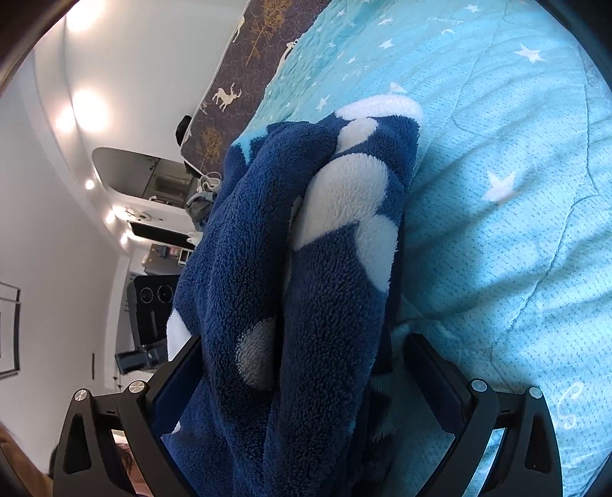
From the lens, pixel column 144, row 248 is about 152.5 in away.
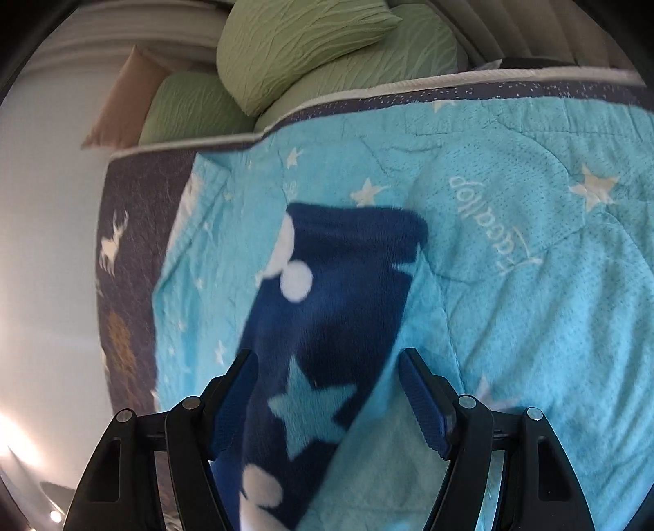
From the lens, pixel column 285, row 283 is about 5.6 in away.
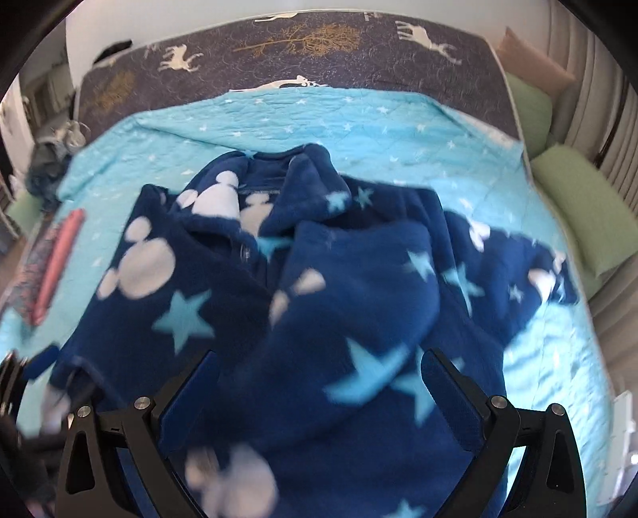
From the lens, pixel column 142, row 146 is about 20.4 in away.
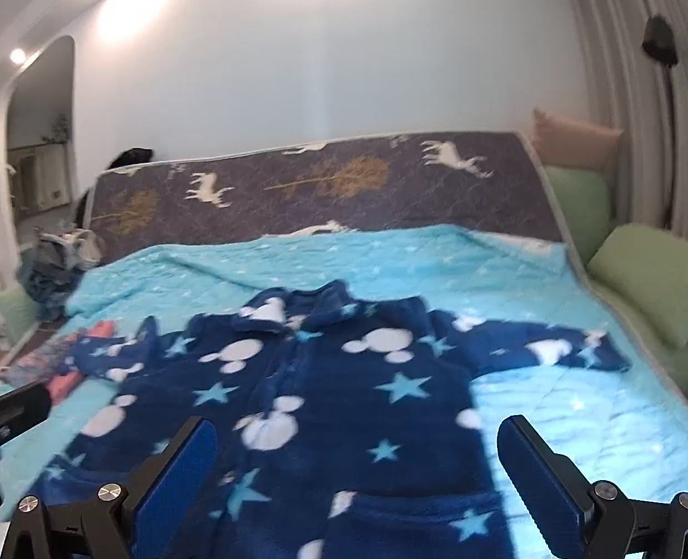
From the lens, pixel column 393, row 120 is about 51.7 in away.
